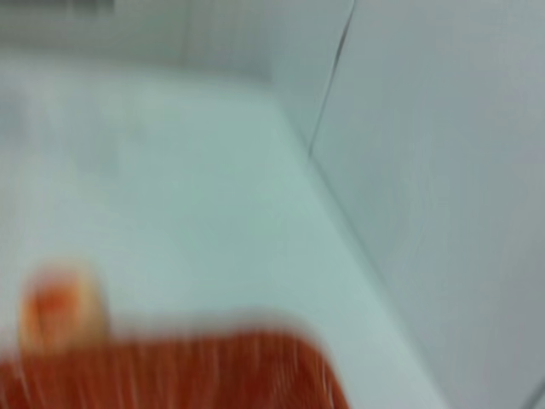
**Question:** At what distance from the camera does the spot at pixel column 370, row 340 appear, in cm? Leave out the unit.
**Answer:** 48.1

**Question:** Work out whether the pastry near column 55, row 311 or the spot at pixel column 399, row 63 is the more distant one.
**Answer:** spot at pixel column 399, row 63

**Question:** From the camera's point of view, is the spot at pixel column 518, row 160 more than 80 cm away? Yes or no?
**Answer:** No

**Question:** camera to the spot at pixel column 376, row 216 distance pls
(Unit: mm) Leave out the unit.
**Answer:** 545

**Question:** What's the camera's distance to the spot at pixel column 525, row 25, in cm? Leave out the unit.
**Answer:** 37.4

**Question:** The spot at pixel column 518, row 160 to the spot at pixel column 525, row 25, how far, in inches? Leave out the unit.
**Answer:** 3.8

